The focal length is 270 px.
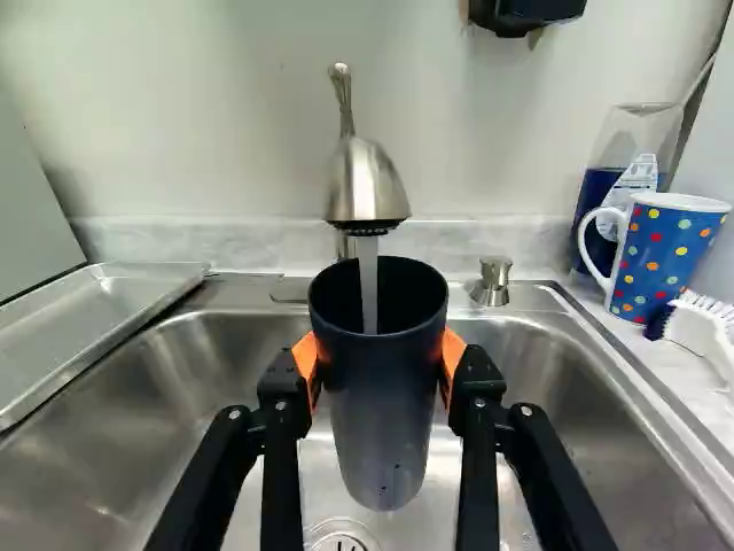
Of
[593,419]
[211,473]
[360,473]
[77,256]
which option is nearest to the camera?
[211,473]

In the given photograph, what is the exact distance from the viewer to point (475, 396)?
124mm

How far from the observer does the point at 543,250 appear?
1.436 feet

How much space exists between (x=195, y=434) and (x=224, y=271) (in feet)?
0.844

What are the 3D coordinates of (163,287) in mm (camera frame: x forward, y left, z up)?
(428, 336, 0)

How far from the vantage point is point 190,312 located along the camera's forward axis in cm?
37.3

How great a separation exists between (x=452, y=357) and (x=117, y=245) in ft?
2.023

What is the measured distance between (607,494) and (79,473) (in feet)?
1.612

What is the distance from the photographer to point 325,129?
0.405 meters

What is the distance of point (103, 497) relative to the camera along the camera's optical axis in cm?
27.2

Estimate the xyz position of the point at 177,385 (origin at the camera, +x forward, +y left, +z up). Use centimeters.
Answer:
(36.8, 27.1, -13.2)

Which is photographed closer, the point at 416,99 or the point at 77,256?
the point at 416,99

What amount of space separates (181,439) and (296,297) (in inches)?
9.74

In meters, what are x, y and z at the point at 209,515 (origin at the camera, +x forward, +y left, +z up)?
(0.090, 0.056, -0.077)

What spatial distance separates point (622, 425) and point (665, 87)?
44.3 centimetres

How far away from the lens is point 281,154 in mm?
424

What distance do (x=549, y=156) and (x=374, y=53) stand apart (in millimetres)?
289

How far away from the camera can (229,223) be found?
460 mm

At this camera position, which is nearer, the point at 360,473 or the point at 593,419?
the point at 360,473

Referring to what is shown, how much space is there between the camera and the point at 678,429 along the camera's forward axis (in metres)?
0.215

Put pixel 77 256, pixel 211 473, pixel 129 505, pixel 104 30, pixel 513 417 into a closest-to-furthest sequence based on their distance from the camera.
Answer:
pixel 211 473, pixel 513 417, pixel 129 505, pixel 104 30, pixel 77 256

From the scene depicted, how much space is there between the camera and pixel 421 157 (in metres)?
0.416

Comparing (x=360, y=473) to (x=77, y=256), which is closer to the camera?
(x=360, y=473)
